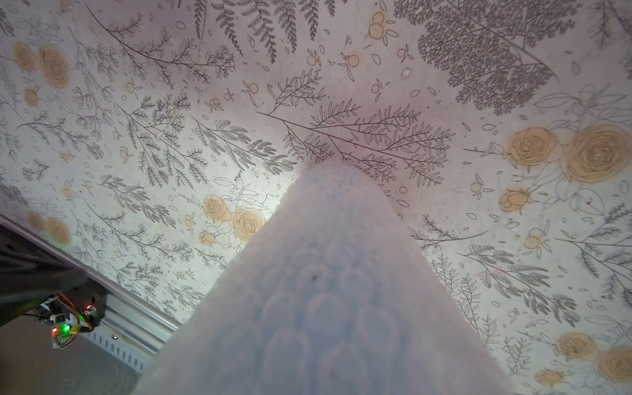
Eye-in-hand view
(1) For this image, determine the depth of the spot at pixel [244, 51]. (in mm) Write numbers in words.
Solution: One hundred ninety-three millimetres
(2) Distance of the spot at pixel [168, 75] from the lens? (in mm) Write numbers in words.
Solution: Two hundred fourteen millimetres
(3) Compute the depth of the spot at pixel [107, 59] in camera coordinates. (in mm) Write numbers in words.
Solution: Two hundred twenty-three millimetres
(4) the camera and the spot at pixel [137, 331] less than 700 millimetres apart? True or false?
Solution: True
(5) Would you say the spot at pixel [558, 167] sits under 76 millimetres away from the camera? True or false?
Solution: False
(6) What's the z-distance of the spot at pixel [552, 351] from the camera? (in mm) Write numbers in words.
Solution: Two hundred five millimetres
(7) Determine whether the spot at pixel [562, 353] is located at a distance greater than 90 millimetres from the camera. True or false?
Solution: True
(8) Measure the spot at pixel [558, 167] to the spot at pixel [107, 59], straight line. (in mm) Write numbers in words.
Solution: Four hundred eleven millimetres
